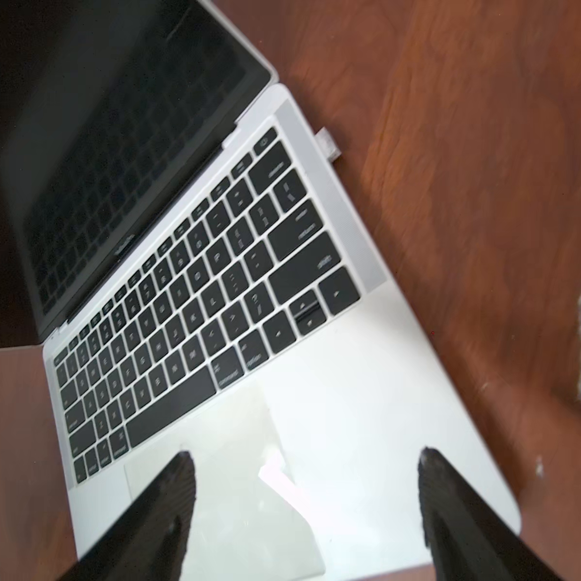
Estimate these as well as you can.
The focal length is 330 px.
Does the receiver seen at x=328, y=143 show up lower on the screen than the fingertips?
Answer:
no
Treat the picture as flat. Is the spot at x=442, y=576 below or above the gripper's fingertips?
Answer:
below
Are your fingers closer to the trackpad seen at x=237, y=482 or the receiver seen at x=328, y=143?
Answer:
the trackpad
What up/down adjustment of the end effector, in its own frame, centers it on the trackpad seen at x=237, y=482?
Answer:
81 mm down
